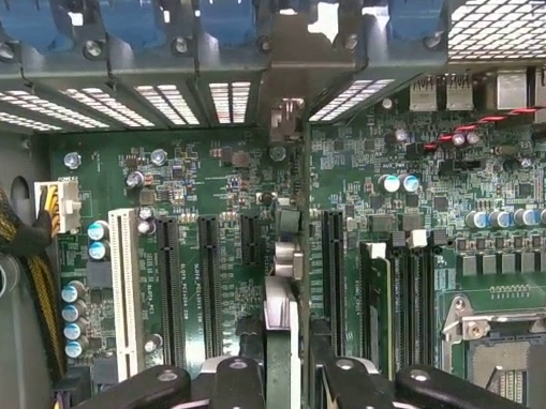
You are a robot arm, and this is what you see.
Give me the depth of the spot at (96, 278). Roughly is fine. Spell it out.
Eight inches.
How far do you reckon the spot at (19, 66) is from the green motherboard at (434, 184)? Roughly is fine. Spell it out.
Seven inches.
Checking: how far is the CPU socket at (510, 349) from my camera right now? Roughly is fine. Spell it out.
Nine inches.
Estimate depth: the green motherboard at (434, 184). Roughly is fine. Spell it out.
Nine inches.
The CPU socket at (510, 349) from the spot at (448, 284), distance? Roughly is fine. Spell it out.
Two inches.
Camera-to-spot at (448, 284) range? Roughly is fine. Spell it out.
Nine inches.
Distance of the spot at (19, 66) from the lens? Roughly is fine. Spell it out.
Four inches.
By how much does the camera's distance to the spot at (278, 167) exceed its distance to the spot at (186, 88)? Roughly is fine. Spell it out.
Four inches.
